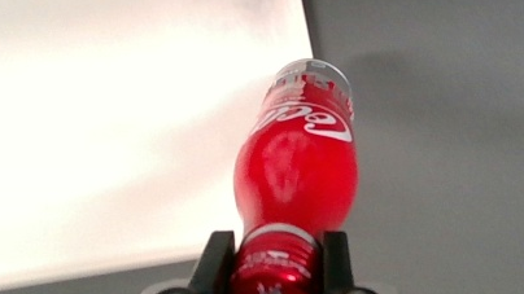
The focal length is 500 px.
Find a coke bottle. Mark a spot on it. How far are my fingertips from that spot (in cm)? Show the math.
Where the fingertips would meet: pixel (271, 260), depth: about 15.5 cm
Coke bottle: pixel (295, 172), depth: about 17.9 cm
Forward = object depth - fingertip depth = 17.9 - 15.5 = 2.4 cm
Right of the fingertips: about 0.7 cm
Down from the fingertips: about -2.3 cm
Total distance = sqrt(forward^2 + right^2 + down^2) = sqrt(2.4^2 + 0.7^2 + (-2.3)^2) = 3.4 cm
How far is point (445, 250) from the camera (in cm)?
41.1
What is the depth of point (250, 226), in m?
0.168
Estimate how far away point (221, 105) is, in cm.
39.1
